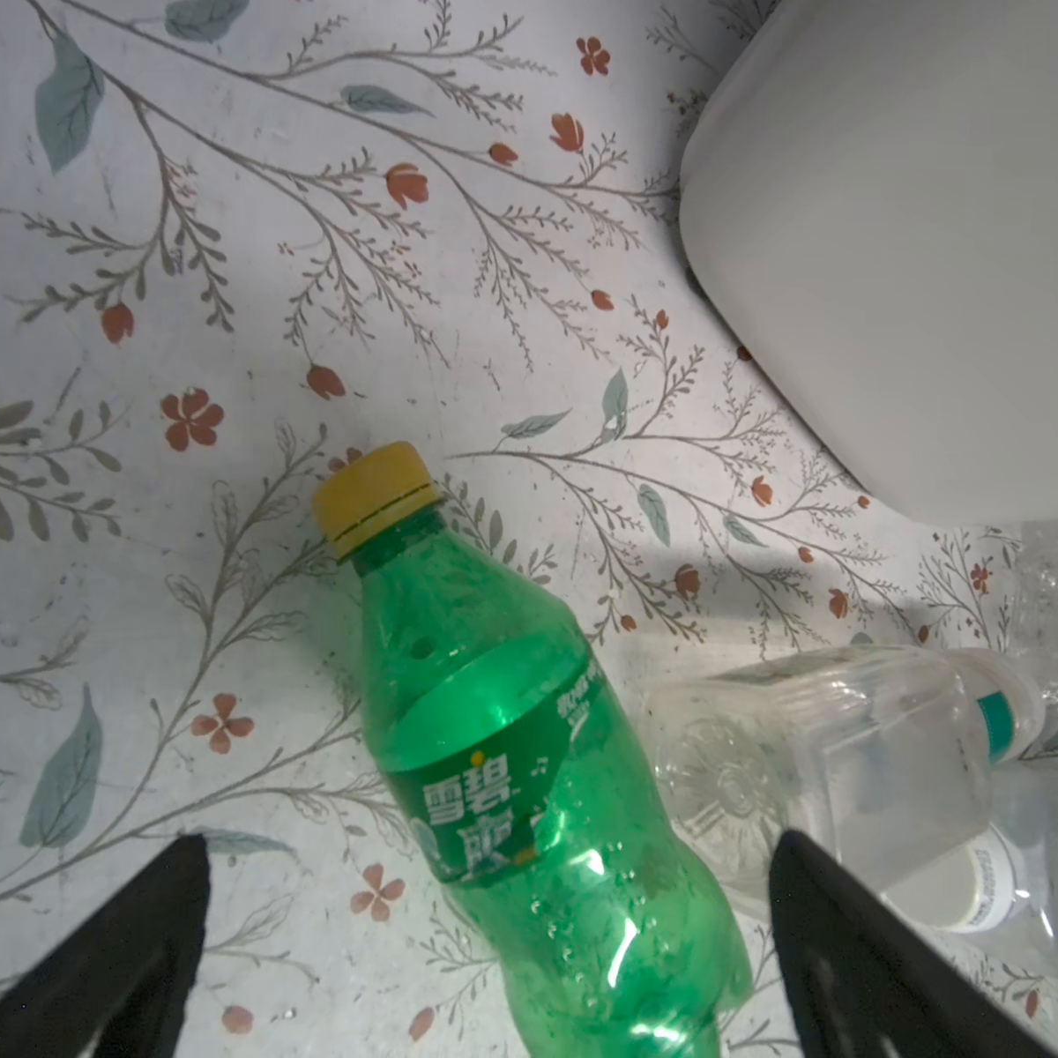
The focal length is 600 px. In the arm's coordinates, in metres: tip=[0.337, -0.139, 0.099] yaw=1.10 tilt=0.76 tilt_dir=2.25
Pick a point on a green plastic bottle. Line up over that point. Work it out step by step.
Green plastic bottle: at (500, 740)
Going straight down, the gripper lands at: (415, 814)
Gap right in the picture ~ 0.014 m
Gap up in the picture ~ 0.015 m
Picture right, in the arm's axes = (cos(yaw), sin(yaw)) = (cos(1.10), sin(1.10)) = (0.454, 0.891)
Picture up, in the arm's axes = (-sin(yaw), cos(yaw)) = (-0.891, 0.454)
Move = gap right * picture right + gap up * picture up = 0.014 * (0.454, 0.891) + 0.015 * (-0.891, 0.454) = (-0.007, 0.019) m
Goal = tip + move = (0.337, -0.139) + (-0.007, 0.019) = (0.330, -0.120) m
Distance to move = sqrt((-0.007)**2 + 0.019**2) = 0.02025 m
Lined up already (within 0.02 m)? 0.02025 >= 0.02, so no
